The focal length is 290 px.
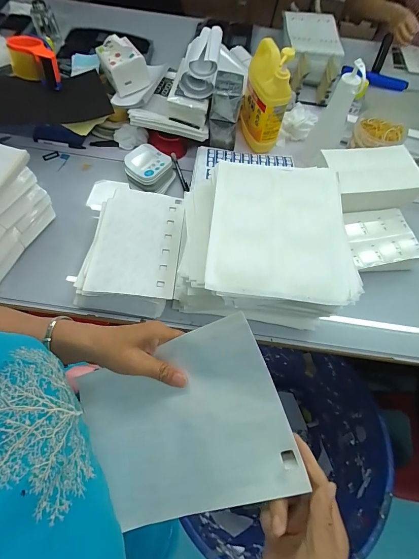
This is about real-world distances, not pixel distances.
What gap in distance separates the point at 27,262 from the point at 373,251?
0.738 meters

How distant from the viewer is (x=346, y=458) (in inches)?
31.09

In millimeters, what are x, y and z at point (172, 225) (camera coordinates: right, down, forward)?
(-79, -115, 622)

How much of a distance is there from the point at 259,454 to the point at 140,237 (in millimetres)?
451

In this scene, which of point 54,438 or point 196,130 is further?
point 196,130

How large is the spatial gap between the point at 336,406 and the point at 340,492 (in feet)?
0.680

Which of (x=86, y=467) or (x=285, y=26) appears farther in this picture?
(x=285, y=26)

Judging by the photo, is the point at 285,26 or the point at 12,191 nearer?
the point at 12,191

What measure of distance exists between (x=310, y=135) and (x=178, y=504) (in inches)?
32.48

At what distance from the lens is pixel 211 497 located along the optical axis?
0.287 metres

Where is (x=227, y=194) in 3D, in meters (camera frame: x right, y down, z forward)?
(0.029, -0.140, 0.480)

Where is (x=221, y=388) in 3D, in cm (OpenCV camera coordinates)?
(1.2, 11.4, 30.5)

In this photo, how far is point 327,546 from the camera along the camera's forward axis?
23.2cm

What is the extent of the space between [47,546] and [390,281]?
28.92 inches

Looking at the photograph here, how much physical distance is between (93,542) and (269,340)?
428 mm

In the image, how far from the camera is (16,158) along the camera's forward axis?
1.680 ft

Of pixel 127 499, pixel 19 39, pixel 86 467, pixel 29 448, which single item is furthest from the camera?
pixel 19 39

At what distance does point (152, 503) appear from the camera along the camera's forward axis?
0.987 feet

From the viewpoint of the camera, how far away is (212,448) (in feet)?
0.972

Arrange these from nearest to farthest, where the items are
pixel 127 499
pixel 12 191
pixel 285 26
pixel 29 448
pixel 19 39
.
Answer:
pixel 29 448
pixel 127 499
pixel 12 191
pixel 19 39
pixel 285 26

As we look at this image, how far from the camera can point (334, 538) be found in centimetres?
23.6

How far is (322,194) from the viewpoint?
0.510m

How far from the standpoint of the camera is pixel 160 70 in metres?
0.694
